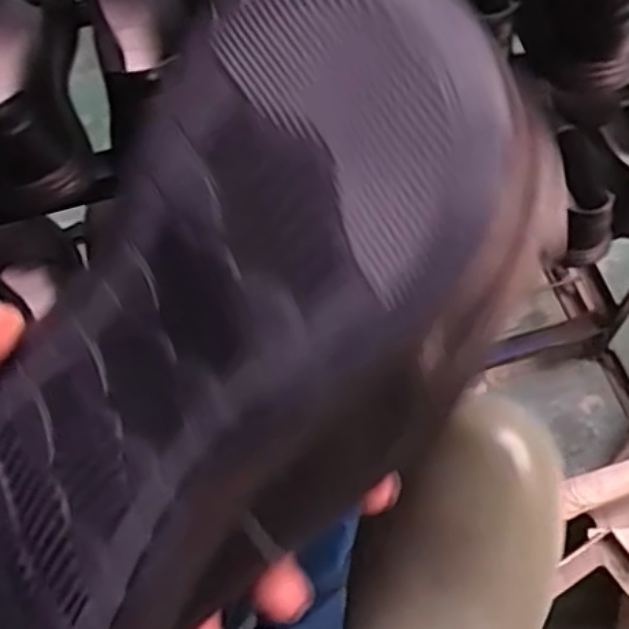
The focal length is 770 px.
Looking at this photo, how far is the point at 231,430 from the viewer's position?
18.3cm

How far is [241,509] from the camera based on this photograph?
20.8 centimetres

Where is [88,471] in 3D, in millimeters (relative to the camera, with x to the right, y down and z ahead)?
(-65, 46, 222)

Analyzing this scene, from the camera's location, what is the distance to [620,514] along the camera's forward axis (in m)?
0.99

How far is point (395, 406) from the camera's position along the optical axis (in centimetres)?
19.5

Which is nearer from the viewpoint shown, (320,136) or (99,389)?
(320,136)

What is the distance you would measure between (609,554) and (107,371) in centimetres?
82.4

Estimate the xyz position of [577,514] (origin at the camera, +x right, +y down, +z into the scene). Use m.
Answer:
(0.346, 0.266, 0.975)

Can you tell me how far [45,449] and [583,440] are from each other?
1.15 metres

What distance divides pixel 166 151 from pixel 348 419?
0.251ft

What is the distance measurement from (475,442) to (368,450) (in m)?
0.09

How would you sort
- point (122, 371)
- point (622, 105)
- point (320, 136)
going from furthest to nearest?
point (622, 105) > point (122, 371) > point (320, 136)

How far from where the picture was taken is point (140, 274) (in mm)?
203

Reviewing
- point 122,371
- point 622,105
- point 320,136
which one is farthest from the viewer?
point 622,105

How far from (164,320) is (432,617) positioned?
0.17 m

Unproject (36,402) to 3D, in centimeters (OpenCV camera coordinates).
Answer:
(-8.5, 2.8, 23.9)

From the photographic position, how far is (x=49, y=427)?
23.5 centimetres

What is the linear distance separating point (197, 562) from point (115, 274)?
0.08 metres

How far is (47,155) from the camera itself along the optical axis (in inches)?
22.66

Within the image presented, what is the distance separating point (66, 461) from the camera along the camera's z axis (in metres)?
0.23

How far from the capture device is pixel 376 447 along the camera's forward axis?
0.21 meters
